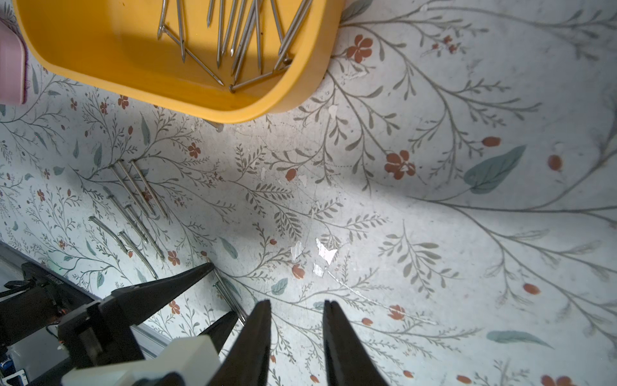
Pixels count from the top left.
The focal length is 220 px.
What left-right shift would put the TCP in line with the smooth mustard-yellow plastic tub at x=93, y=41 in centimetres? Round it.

left by 19 centimeters

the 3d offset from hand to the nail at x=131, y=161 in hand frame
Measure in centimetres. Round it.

left by 19 centimeters; up by 0 centimeters; forward by 17 centimeters

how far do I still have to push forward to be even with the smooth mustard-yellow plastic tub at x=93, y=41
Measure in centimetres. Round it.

approx. 17 centimeters

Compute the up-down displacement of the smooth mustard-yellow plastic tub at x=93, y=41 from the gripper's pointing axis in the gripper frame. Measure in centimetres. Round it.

up by 11 centimeters

